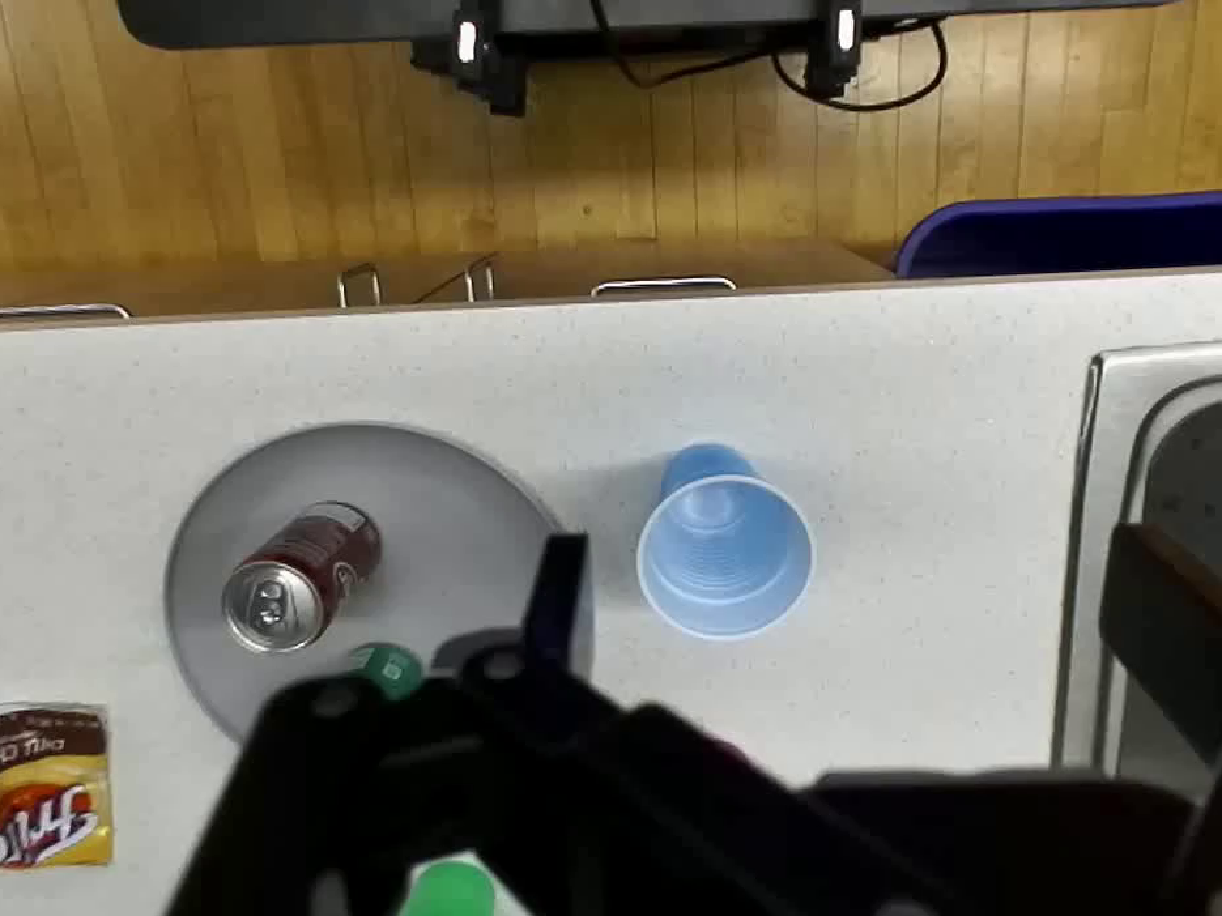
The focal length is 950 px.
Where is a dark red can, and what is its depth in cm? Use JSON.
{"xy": [292, 583], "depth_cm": 50.0}
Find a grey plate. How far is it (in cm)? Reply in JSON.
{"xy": [467, 524], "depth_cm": 60.1}
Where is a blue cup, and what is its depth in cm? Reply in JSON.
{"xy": [728, 537], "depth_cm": 59.2}
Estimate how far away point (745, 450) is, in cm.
59.3
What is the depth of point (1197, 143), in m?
1.374
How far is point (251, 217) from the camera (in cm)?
137.5
